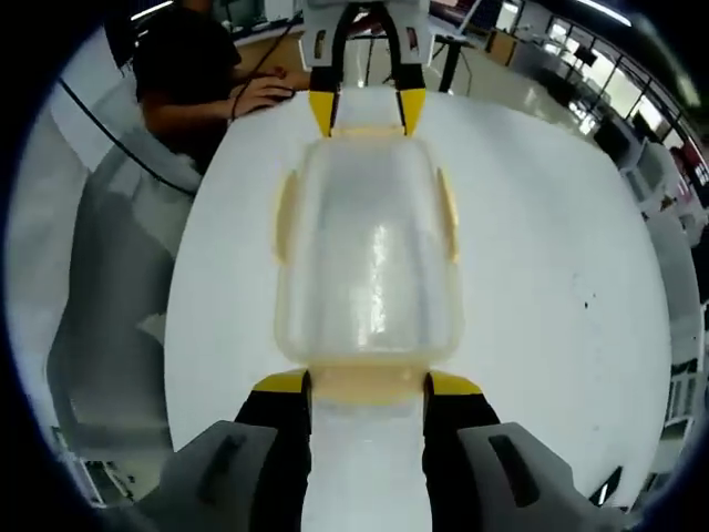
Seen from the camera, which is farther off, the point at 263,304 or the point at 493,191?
The point at 493,191
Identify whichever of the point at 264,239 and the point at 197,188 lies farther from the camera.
The point at 197,188
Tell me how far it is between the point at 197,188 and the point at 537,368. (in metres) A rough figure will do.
0.55 m
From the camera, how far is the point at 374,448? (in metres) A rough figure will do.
0.18 m
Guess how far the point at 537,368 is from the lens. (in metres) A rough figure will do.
0.20 m
